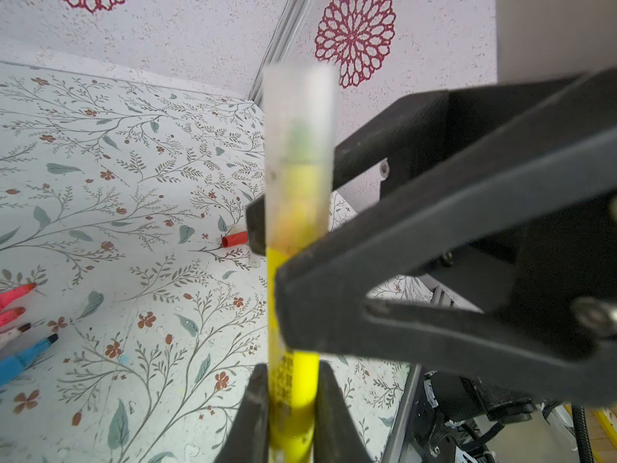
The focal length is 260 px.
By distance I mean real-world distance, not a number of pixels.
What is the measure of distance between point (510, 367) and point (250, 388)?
0.062m

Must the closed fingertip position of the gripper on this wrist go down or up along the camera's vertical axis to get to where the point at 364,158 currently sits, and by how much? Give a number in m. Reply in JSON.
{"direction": "up", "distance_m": 0.072}

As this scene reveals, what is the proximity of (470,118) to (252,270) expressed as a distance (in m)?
0.330

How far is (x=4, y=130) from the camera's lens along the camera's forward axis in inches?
11.39

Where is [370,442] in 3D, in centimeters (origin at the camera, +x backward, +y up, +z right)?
(-31.7, -23.5, 7.3)

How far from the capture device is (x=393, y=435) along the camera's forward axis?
341 millimetres

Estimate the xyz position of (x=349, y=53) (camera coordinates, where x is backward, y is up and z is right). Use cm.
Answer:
(-64.6, 41.3, 10.0)

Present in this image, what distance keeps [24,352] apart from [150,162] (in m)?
0.279

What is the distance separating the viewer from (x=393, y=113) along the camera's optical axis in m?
0.093

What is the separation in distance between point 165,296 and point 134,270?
0.044 meters

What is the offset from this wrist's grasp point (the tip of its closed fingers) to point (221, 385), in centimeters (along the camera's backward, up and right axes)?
(-16.8, -9.7, -8.4)

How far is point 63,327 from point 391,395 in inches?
15.57

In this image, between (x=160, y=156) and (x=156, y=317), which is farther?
(x=160, y=156)

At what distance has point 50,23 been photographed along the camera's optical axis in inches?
15.26

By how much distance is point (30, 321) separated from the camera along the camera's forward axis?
206 mm

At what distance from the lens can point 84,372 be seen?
20.8cm

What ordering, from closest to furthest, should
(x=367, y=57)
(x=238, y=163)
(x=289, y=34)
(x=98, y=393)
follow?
(x=98, y=393) < (x=238, y=163) < (x=367, y=57) < (x=289, y=34)

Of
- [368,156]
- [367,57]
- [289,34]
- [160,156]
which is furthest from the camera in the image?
[289,34]

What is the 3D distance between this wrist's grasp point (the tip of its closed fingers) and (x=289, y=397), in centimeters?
2.4

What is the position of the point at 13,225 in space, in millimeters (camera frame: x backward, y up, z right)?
(-239, 6, -292)

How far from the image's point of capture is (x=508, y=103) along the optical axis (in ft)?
0.250

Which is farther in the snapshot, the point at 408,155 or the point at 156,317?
the point at 156,317

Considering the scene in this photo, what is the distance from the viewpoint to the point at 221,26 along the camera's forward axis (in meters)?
0.592

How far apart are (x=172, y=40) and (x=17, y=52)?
10.18 inches

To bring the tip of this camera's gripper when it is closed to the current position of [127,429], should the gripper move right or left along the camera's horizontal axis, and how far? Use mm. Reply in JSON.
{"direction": "left", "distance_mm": 140}

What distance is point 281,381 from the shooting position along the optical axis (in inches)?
2.72

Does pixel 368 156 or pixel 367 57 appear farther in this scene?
pixel 367 57
